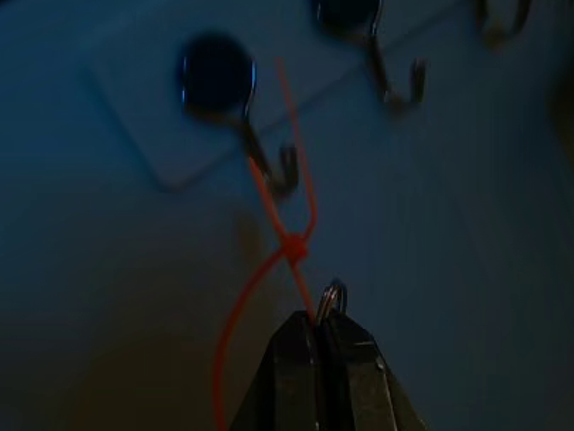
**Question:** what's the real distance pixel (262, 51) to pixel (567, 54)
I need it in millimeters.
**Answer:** Just about 106 millimeters.

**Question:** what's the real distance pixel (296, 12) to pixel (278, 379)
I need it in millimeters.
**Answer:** Just about 102 millimeters.

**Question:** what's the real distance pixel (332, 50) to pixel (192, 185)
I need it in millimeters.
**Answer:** Just about 52 millimeters.

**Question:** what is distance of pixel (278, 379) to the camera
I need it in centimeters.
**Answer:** The camera is 8.2 centimeters from pixel (278, 379).

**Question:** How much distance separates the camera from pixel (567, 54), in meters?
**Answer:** It's about 0.189 meters away.

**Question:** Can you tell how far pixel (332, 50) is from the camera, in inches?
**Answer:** The camera is 6.0 inches from pixel (332, 50).

